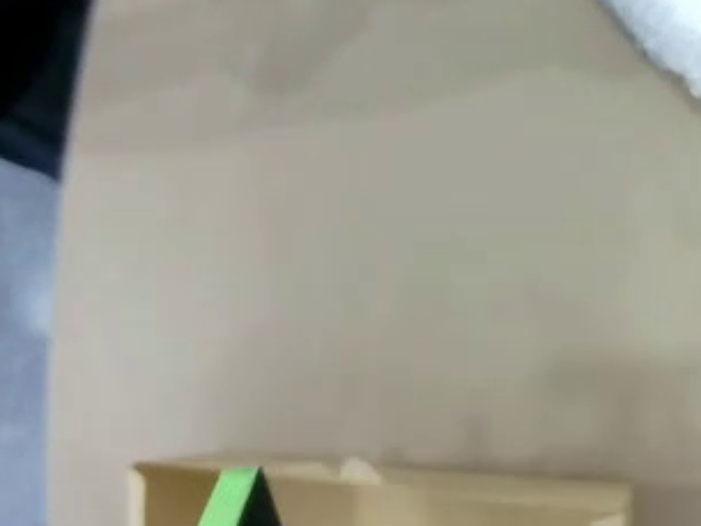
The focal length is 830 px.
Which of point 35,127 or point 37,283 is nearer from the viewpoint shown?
point 35,127

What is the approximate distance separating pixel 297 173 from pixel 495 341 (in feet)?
0.500

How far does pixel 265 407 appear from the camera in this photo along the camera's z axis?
0.477 metres

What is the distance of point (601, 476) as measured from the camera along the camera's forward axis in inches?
15.84

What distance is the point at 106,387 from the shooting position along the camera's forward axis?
0.521 meters

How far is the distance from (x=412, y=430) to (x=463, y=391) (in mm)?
35

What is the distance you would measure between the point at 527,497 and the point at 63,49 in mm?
598

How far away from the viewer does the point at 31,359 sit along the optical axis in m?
1.723

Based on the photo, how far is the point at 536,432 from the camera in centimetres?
41.7

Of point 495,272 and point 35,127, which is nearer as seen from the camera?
point 495,272

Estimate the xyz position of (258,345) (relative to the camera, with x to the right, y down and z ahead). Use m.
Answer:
(-0.054, 0.048, 0.483)

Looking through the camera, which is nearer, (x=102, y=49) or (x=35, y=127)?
(x=102, y=49)

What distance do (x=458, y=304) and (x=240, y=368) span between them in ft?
0.446

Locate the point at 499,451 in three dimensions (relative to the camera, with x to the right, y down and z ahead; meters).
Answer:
(0.076, 0.099, 0.423)

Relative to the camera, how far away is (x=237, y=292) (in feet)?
1.615

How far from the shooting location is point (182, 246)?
20.12 inches

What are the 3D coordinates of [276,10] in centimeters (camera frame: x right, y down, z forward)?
(-4.9, -15.7, 50.9)

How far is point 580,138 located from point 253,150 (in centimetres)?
19.4

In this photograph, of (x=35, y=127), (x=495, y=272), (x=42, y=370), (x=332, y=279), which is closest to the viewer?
(x=495, y=272)

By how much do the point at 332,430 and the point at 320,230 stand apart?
0.369ft

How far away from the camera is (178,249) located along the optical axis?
51.2cm

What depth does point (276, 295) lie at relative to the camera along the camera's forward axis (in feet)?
1.583

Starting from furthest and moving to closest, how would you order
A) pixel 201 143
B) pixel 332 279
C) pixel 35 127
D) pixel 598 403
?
pixel 35 127, pixel 201 143, pixel 332 279, pixel 598 403
